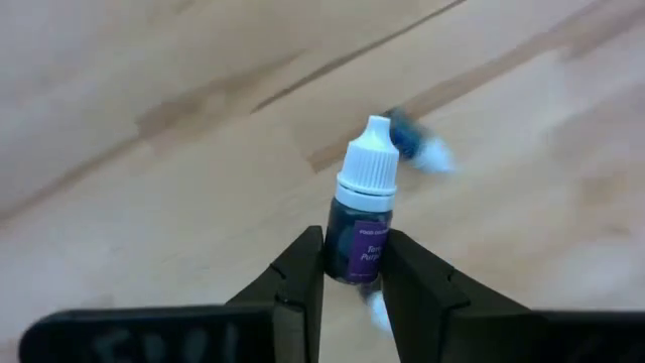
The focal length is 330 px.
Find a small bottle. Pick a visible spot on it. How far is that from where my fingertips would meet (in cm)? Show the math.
Where the fingertips would meet: pixel (355, 241), depth ≈ 11.0 cm
Small bottle: pixel (366, 179), depth ≈ 8.9 cm
Forward = object depth − fingertip depth = 8.9 − 11.0 = -2.1 cm
Right of the fingertips ≈ 0.1 cm
Down from the fingertips ≈ -2.0 cm
Distance = √(forward² + right² + down²) = √((-2.1)² + 0.1² + (-2.0)²) = 2.9 cm
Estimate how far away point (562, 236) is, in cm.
21.7
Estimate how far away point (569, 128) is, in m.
0.197
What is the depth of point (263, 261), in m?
0.185
